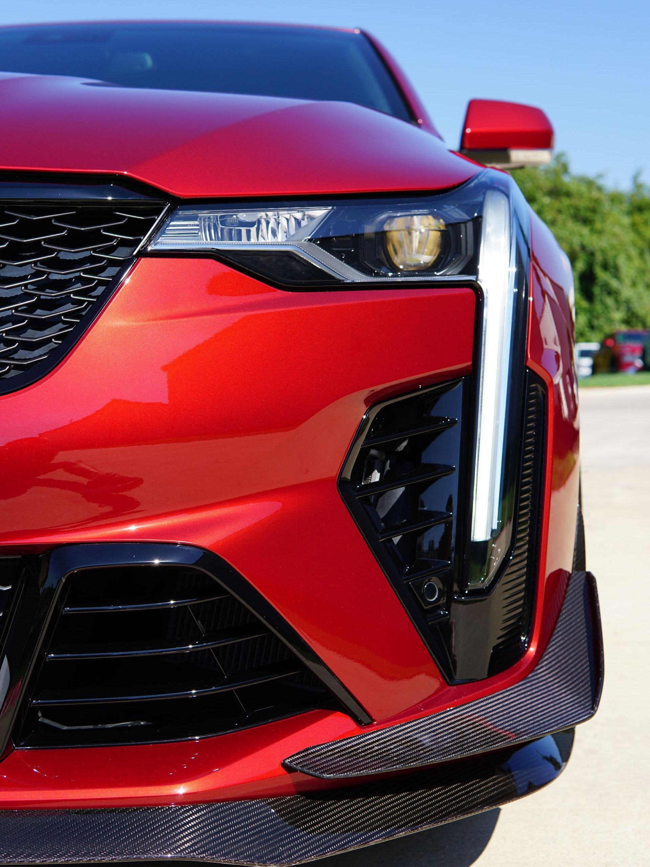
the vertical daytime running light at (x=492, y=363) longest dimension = 0.357 m.
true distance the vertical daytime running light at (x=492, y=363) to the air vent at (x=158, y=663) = 0.420 m.
